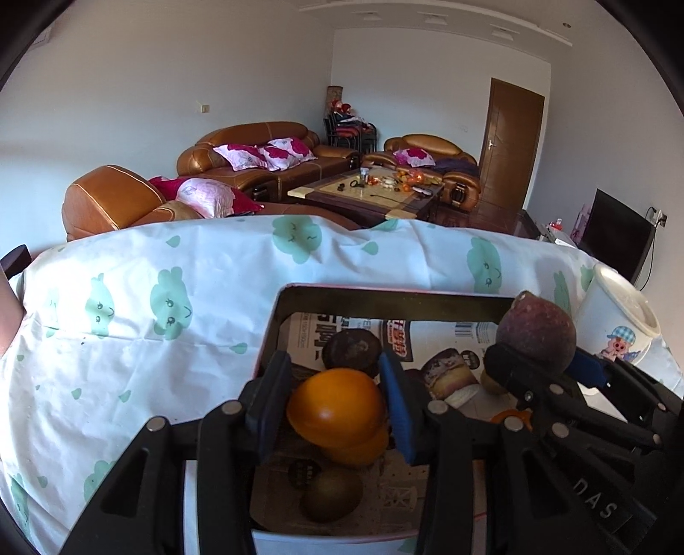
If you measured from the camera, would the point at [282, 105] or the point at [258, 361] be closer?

The point at [258, 361].

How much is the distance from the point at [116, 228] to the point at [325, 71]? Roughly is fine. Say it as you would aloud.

Four hundred twenty-nine centimetres.

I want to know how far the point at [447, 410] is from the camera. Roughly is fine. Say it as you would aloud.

Seven centimetres.

